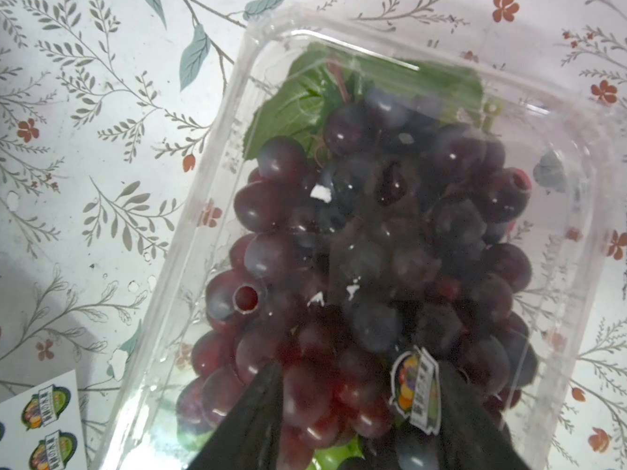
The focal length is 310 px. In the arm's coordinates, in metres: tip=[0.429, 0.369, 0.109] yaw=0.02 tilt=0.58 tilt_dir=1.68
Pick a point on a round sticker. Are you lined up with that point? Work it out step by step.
Round sticker: at (413, 388)
Going straight down, the gripper lands at: (361, 363)
Gap right in the image ~ 0.018 m
Gap up in the image ~ -0.005 m
Image right, in the arm's axes = (cos(yaw), sin(yaw)) = (cos(0.02), sin(0.02)) = (1.000, 0.020)
Image up, in the arm's axes = (-sin(yaw), cos(yaw)) = (-0.020, 1.000)
Move = gap right * image right + gap up * image up = 0.018 * (1.000, 0.020) + (-0.005) * (-0.020, 1.000) = (0.018, -0.005) m
Target = tip + move = (0.429, 0.369) + (0.018, -0.005) = (0.447, 0.364) m
Length of the move = sqrt(0.018**2 + (-0.005)**2) = 0.019 m
Lined up (within 0.02 m)? 0.019 < 0.02, so yes
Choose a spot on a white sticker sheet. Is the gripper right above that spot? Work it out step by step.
White sticker sheet: at (8, 433)
Going straight down, the gripper lands at: (361, 363)
Gap right in the image ~ -0.215 m
Gap up in the image ~ -0.068 m
Image right, in the arm's axes = (cos(yaw), sin(yaw)) = (cos(0.02), sin(0.02)) = (1.000, 0.020)
Image up, in the arm's axes = (-sin(yaw), cos(yaw)) = (-0.020, 1.000)
Move = gap right * image right + gap up * image up = -0.215 * (1.000, 0.020) + (-0.068) * (-0.020, 1.000) = (-0.214, -0.072) m
Target = tip + move = (0.429, 0.369) + (-0.214, -0.072) = (0.215, 0.297) m
Length of the move = sqrt((-0.214)**2 + (-0.072)**2) = 0.226 m
Lined up (within 0.02 m)? 0.226 >= 0.02, so no
